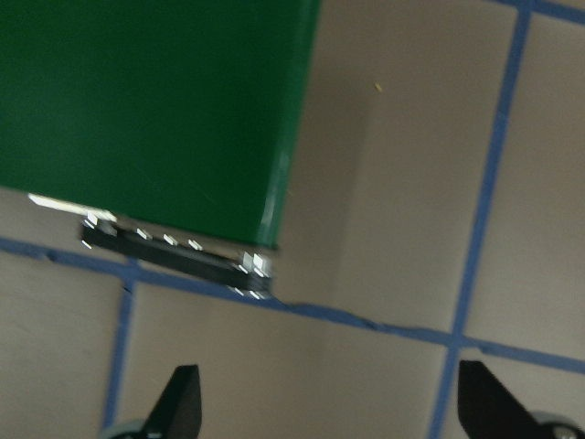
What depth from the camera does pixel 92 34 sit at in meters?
0.276

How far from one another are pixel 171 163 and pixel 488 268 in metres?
0.243

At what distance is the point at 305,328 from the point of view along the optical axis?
1.083ft

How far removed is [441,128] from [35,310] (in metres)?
0.365

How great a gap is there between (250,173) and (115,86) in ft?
0.351

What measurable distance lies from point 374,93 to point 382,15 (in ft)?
0.201

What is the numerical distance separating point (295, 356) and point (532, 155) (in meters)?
0.235

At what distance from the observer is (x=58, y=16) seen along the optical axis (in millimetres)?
278

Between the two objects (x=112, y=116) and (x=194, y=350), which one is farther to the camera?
(x=194, y=350)

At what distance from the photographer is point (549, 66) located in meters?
0.311

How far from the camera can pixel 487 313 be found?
0.322 metres

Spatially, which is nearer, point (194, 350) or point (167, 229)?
point (167, 229)

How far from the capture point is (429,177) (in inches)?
12.76

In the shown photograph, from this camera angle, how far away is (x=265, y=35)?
0.266 m

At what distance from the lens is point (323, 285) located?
0.332 meters

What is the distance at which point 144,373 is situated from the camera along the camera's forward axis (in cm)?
34.5

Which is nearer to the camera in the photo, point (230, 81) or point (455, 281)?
point (230, 81)

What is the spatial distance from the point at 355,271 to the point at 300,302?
0.050 m

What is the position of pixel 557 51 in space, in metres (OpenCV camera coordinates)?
(0.193, -0.124, 0.311)

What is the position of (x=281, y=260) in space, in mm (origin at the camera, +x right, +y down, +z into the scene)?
(-11, 33, 336)

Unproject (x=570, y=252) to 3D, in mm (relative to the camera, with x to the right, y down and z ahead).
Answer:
(199, 25, 306)
